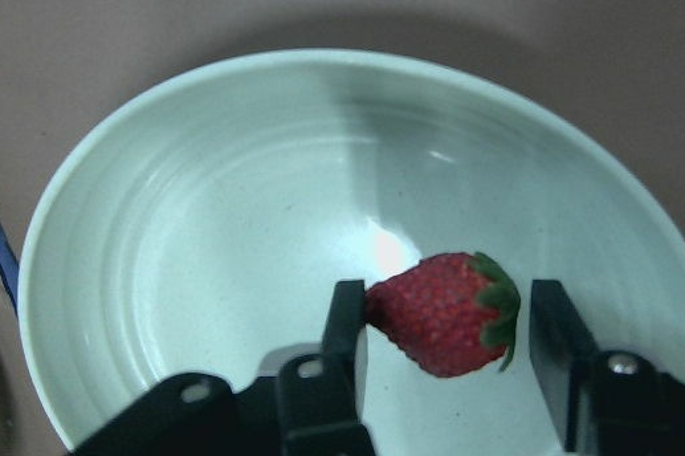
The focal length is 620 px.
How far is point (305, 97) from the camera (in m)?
0.153
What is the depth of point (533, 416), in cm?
19.5
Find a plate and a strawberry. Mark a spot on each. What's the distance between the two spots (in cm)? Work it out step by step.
Plate: pixel (264, 178), depth ~ 17.3 cm
Strawberry: pixel (449, 310), depth ~ 14.8 cm
Offset in the image plane ~ 5.9 cm
Depth offset = 17.3 - 14.8 = 2.5 cm
Total distance = sqrt(offset in the image plane**2 + depth offset**2) = sqrt(5.9**2 + 2.5**2) = 6.4 cm
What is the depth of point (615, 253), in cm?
16.1
